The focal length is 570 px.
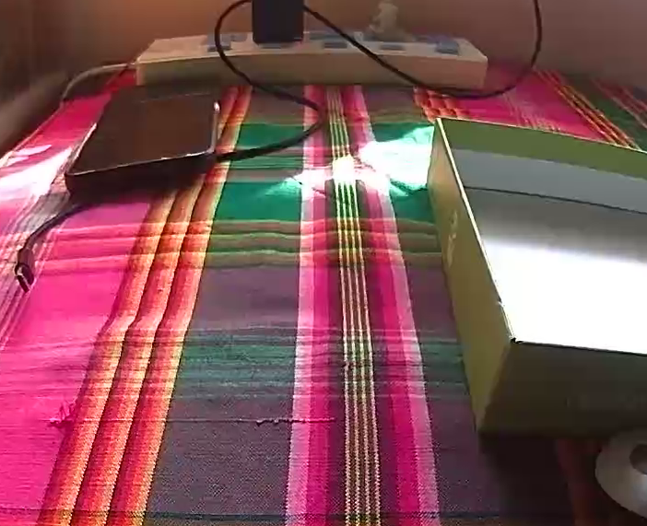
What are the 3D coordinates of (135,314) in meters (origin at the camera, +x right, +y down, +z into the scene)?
(-0.066, 0.016, 0.192)

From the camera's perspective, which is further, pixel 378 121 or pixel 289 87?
pixel 289 87

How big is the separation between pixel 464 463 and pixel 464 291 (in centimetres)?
5.8

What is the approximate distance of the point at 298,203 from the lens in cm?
25.0

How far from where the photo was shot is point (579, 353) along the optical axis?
4.96 inches

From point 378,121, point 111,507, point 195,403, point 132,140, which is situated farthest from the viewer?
point 378,121

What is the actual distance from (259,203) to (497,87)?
0.850 feet

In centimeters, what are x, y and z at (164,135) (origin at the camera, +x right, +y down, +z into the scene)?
(-8.3, -7.0, 28.8)

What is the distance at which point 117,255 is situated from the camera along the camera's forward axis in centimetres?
21.9

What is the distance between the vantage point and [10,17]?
415 mm

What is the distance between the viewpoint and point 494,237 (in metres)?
0.230

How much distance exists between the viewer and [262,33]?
403 millimetres

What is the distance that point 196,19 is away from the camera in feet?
1.614

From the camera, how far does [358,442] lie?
0.484ft

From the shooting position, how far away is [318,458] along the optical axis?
143 millimetres

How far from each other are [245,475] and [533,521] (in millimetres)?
76

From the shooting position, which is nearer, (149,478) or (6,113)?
(149,478)

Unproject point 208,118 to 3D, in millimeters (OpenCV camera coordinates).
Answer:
(-63, -82, 304)

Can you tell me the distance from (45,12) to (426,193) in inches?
16.92

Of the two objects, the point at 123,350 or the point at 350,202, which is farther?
the point at 350,202

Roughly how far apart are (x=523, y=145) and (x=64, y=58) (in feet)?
1.486

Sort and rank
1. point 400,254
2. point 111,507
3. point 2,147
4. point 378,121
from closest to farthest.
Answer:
point 111,507
point 400,254
point 378,121
point 2,147

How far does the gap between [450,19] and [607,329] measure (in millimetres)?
399
